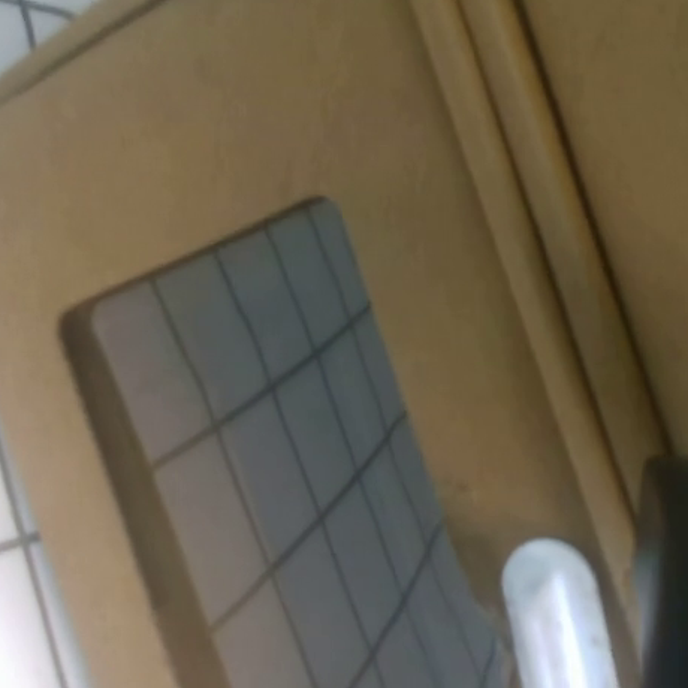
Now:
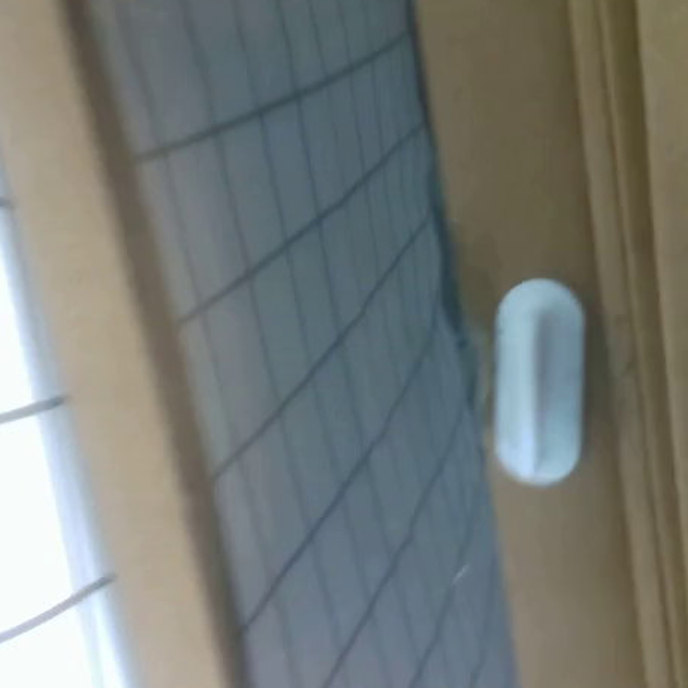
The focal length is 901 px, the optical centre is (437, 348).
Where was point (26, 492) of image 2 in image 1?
out of view
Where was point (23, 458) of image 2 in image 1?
out of view
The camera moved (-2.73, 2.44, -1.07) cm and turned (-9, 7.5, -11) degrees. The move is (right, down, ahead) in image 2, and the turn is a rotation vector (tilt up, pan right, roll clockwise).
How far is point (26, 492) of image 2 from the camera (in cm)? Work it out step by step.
Match in image 1: out of view, so can't triangulate
Depth by eye: about 21.9 cm
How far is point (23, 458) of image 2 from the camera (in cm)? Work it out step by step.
Match in image 1: out of view, so can't triangulate
Depth by eye: about 21.8 cm
